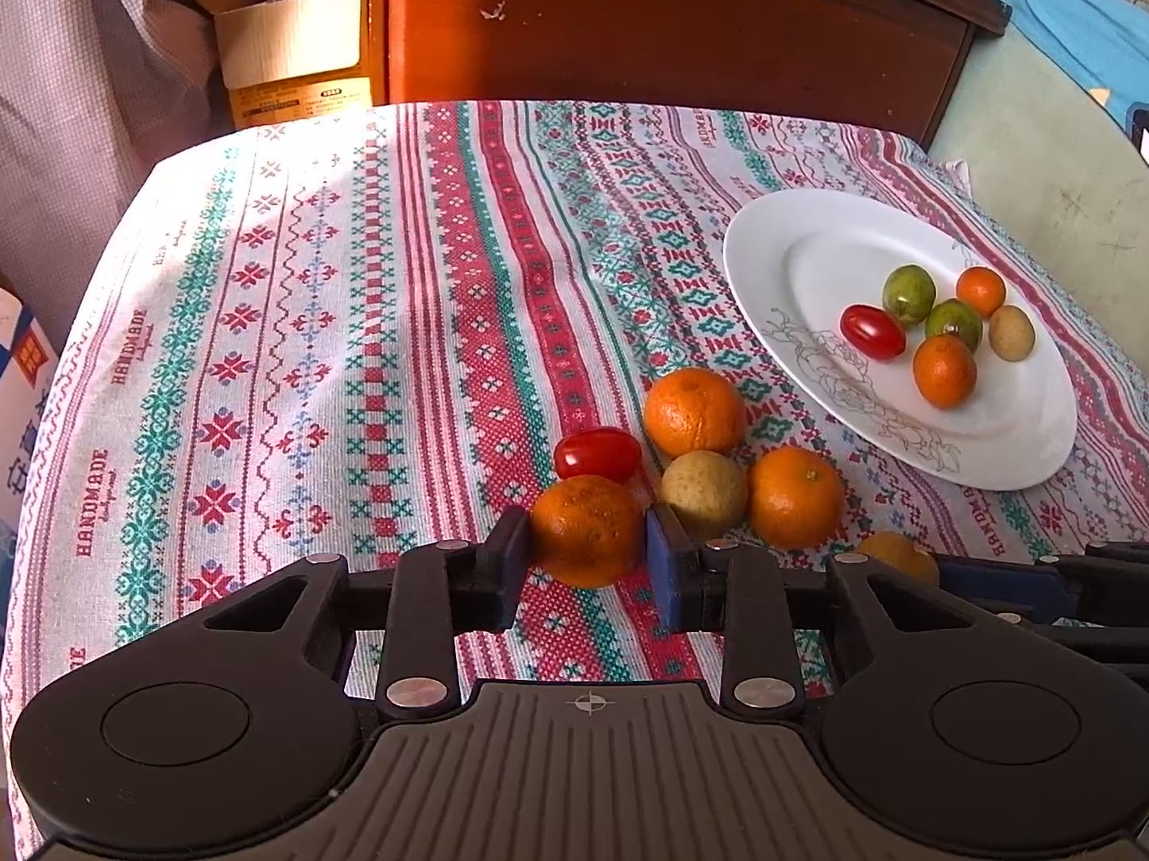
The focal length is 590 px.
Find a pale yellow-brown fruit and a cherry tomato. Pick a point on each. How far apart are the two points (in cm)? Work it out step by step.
Pale yellow-brown fruit: at (703, 493), depth ≈ 16.0 cm
Cherry tomato: at (598, 453), depth ≈ 17.3 cm
Difference in the image plane ≈ 3.0 cm
Depth difference = 17.3 − 16.0 = 1.3 cm
Straight-line distance = √(difference in the image plane² + depth difference²) = √(3.0² + 1.3²) = 3.3 cm
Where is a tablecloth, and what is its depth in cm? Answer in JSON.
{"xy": [289, 337], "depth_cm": 20.1}
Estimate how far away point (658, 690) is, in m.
0.061
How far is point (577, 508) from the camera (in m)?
0.140
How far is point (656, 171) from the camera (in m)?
0.311
